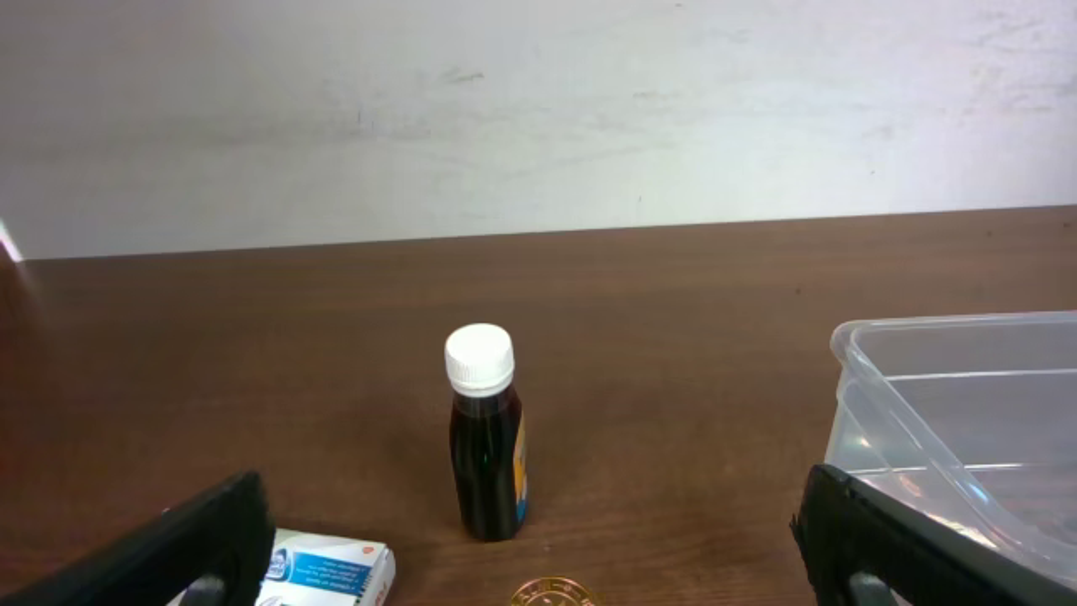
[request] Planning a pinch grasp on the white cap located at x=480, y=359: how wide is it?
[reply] ~2.9 cm.
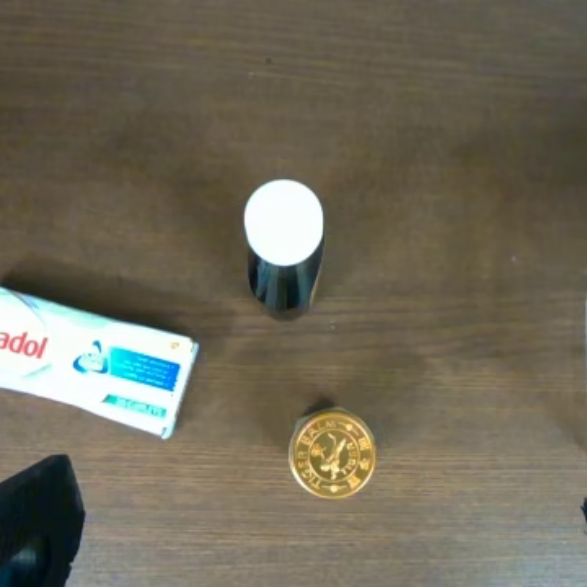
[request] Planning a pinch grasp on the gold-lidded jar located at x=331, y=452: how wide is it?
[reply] ~4.0 cm.
